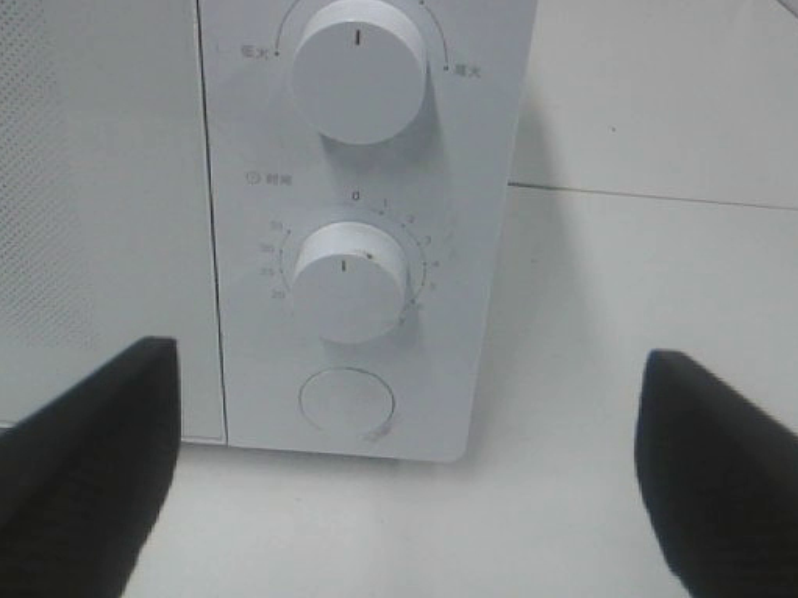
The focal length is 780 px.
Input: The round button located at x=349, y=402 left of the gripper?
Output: Yes
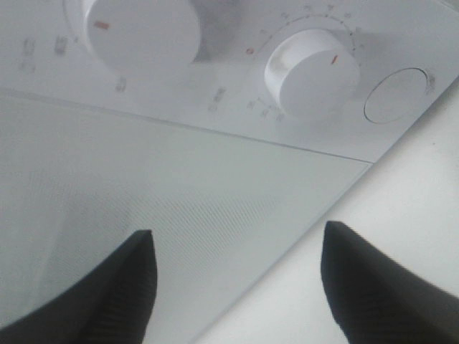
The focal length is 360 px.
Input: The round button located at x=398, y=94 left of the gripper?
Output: No
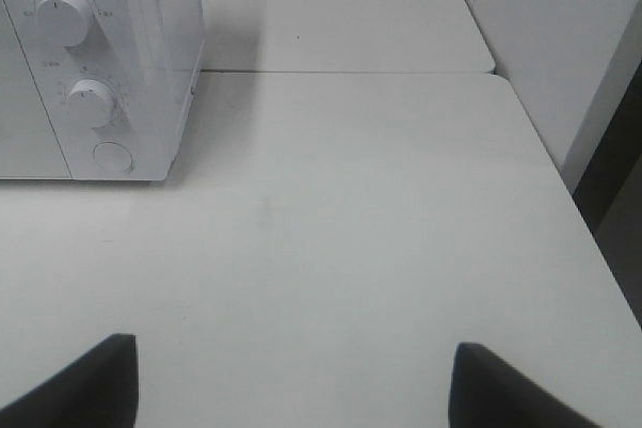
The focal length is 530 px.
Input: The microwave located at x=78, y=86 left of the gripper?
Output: Yes
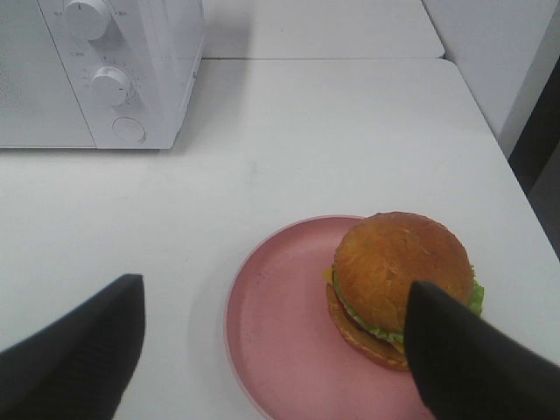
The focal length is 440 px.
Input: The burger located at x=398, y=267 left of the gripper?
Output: No
